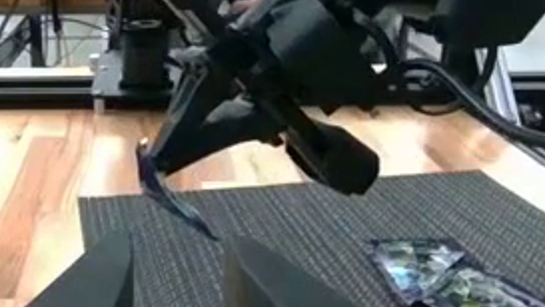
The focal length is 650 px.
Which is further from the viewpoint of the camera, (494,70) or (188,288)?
(494,70)

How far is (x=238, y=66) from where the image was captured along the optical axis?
370 mm

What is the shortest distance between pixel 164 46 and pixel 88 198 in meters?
0.272

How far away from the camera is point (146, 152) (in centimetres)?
38.3

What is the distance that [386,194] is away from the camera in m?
0.567

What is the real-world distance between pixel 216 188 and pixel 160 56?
0.248 metres

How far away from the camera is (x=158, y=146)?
0.378 meters

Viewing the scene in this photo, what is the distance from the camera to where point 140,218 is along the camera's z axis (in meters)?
0.498

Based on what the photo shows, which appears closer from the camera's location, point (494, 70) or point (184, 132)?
point (184, 132)

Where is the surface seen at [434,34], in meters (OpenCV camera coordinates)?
(0.075, -0.057, 0.334)

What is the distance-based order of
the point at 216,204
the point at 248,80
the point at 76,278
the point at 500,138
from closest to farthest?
1. the point at 76,278
2. the point at 248,80
3. the point at 216,204
4. the point at 500,138

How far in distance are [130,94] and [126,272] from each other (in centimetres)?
66.2

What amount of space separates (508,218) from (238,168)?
21.8 cm

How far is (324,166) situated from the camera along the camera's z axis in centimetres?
39.7

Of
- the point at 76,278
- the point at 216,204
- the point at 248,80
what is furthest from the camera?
the point at 216,204

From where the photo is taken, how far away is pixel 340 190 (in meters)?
0.403

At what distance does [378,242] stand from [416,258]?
0.029m

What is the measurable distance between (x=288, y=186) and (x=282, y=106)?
0.193 meters

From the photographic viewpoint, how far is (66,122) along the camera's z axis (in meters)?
0.691

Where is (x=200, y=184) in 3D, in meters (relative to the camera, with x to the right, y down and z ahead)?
(-0.064, 0.027, 0.560)

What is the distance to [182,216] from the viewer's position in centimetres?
49.8

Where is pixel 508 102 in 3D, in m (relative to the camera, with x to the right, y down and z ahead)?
(0.236, -0.053, 0.732)

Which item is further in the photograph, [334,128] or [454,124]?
[454,124]
